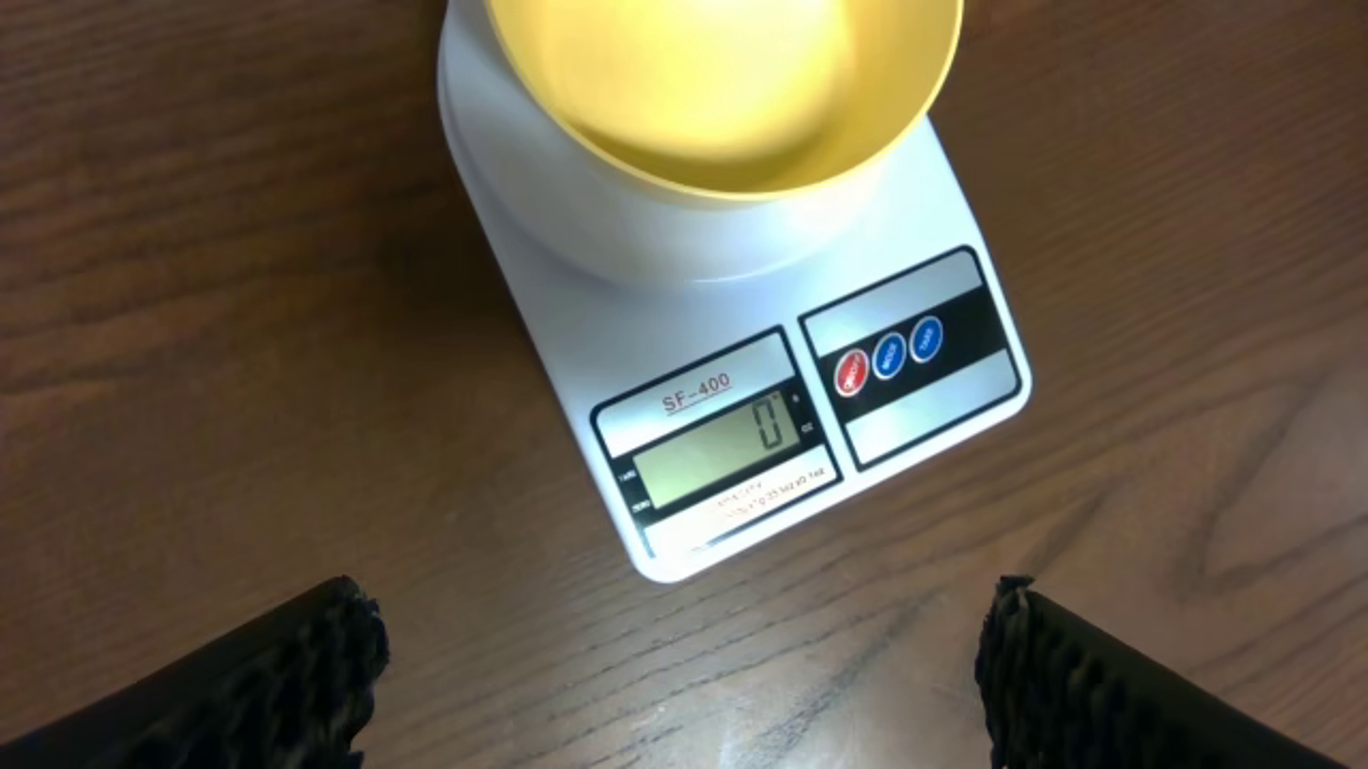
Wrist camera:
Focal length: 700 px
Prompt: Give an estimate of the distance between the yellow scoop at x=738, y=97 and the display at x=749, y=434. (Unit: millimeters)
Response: 104 mm.

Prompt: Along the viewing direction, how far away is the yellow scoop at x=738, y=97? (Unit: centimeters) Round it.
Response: 21 cm.

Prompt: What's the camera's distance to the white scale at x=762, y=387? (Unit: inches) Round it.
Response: 9 in.

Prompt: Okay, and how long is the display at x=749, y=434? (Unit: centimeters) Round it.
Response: 5 cm.

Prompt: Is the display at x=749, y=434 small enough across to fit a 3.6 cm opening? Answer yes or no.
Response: Yes.

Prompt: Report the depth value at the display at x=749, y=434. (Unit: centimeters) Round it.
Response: 22 cm.

